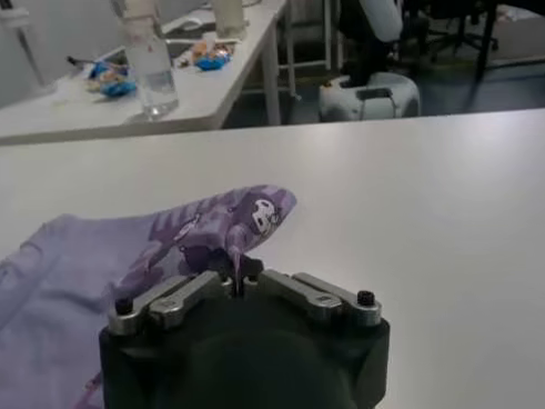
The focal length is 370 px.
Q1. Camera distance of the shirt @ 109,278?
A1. 0.305 metres

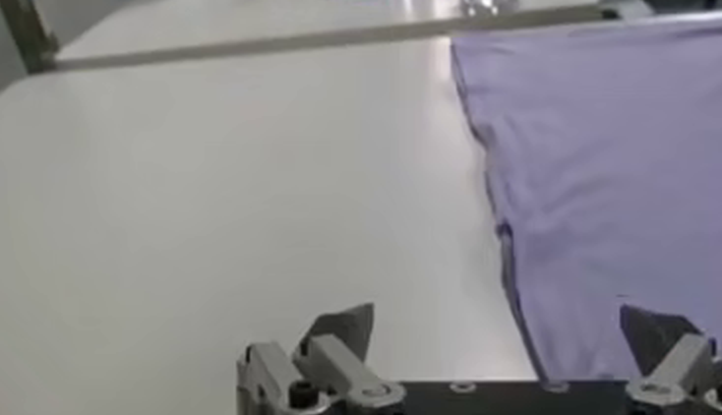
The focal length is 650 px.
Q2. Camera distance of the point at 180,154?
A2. 0.484 metres

